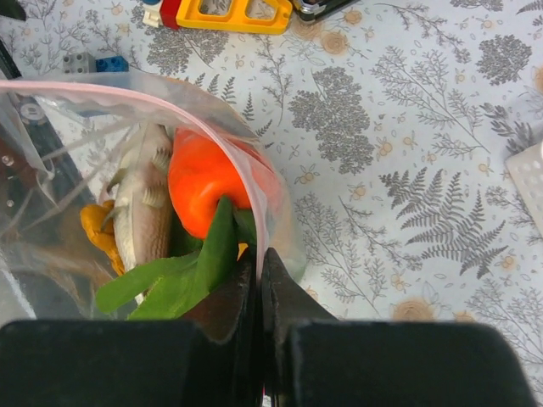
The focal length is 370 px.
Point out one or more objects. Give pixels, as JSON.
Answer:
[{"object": "food", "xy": [204, 181]}]

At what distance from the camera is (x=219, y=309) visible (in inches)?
3.18

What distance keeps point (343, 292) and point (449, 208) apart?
0.153 meters

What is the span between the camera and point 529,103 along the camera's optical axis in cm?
42.3

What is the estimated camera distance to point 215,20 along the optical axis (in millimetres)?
430

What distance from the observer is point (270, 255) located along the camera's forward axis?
0.126 m

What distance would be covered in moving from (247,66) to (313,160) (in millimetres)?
142

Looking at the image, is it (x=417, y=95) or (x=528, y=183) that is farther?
(x=417, y=95)

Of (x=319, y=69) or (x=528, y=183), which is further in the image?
(x=319, y=69)

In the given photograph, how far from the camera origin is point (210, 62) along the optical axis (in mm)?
453

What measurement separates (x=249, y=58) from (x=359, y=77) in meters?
0.134

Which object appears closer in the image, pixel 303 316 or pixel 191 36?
pixel 303 316

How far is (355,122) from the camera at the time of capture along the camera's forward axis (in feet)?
1.424

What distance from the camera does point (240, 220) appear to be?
0.422 ft

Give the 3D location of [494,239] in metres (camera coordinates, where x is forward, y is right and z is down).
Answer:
(0.411, 0.248, 0.040)

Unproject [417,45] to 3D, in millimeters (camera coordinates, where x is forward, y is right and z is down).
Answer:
(437, 172, -187)

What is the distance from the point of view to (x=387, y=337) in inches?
1.28

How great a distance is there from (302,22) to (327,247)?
0.274 meters
